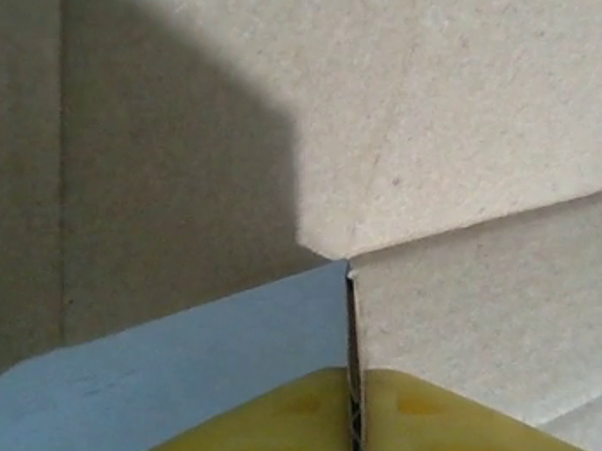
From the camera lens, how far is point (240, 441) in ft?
0.245

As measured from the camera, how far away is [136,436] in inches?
8.37

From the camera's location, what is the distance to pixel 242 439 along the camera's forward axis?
75 millimetres

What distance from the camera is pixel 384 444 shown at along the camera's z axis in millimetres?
72

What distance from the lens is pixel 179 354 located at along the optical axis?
22.2 centimetres

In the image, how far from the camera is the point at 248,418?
0.079 m

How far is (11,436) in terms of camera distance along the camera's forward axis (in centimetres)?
20.8

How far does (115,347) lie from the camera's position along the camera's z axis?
22.0 cm
